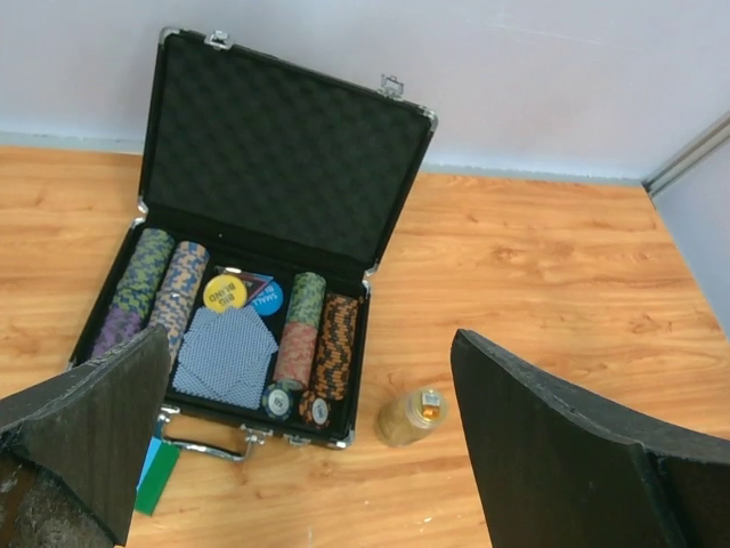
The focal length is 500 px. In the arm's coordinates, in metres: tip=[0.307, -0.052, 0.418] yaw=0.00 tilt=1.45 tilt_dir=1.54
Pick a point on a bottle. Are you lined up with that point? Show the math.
Bottle: at (411, 416)
Where the gripper would land if lowered vertically: (220, 508)
Offset right in the picture ≈ 0.174 m
Offset up in the picture ≈ 0.079 m
Picture right, in the arm's axes = (cos(yaw), sin(yaw)) = (cos(0.00), sin(0.00)) = (1.000, 0.000)
Picture up, in the arm's axes = (-sin(yaw), cos(yaw)) = (0.000, 1.000)
Move = offset right * picture right + offset up * picture up = 0.174 * (1.000, 0.000) + 0.079 * (0.000, 1.000) = (0.174, 0.079) m
Goal = tip + move = (0.307, -0.052) + (0.174, 0.079) = (0.481, 0.027) m
Length of the move = sqrt(0.174^2 + 0.079^2) = 0.191 m
Lined up (within 0.02 m)? 0.191 >= 0.02, so no
